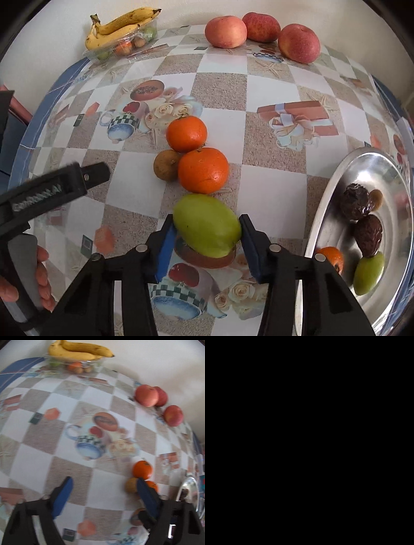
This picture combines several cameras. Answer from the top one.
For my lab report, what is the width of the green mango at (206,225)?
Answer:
Approx. 5.2 cm.
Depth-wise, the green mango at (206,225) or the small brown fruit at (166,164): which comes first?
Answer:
The green mango.
